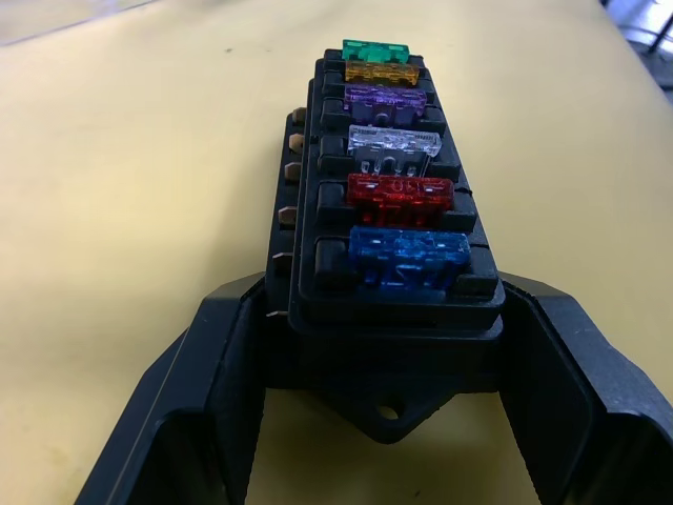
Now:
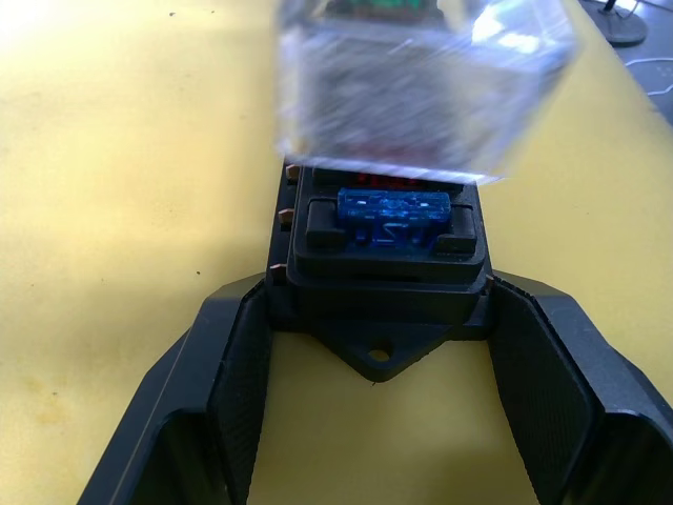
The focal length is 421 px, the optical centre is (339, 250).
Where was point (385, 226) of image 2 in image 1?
moved
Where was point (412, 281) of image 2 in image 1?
moved
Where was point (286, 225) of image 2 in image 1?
on the gripper
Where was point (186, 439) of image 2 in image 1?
on the gripper
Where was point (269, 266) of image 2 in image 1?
on the gripper
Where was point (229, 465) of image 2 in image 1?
on the gripper
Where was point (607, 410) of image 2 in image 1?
on the gripper
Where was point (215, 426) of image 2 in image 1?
on the gripper
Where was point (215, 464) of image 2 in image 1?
on the gripper
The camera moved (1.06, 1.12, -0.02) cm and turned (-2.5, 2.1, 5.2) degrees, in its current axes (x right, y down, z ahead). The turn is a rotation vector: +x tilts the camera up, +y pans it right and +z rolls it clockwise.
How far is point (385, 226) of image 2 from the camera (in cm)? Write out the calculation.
Same point in image 1: it moved, so can't triangulate
Depth by eye ≈ 7.7 cm
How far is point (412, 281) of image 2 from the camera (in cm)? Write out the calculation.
Same point in image 1: it moved, so can't triangulate
Depth by eye ≈ 8.2 cm
